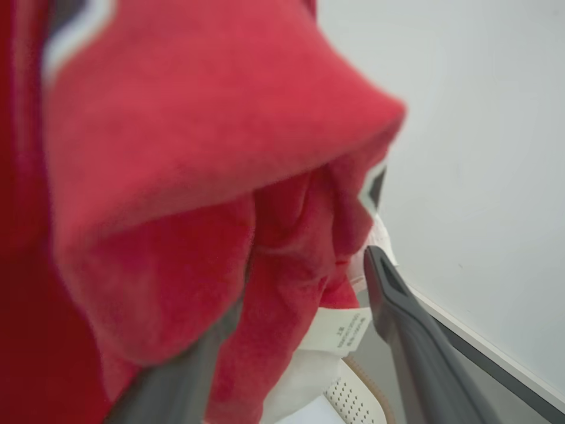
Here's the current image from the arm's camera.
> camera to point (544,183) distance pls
388 mm.
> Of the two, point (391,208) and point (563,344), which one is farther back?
Point (391,208).
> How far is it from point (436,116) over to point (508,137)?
125 mm.
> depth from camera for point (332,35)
643 mm.
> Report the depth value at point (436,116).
500 mm.
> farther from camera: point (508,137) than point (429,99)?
No.
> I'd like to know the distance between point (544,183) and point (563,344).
281 mm.
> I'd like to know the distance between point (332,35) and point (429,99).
274 mm.
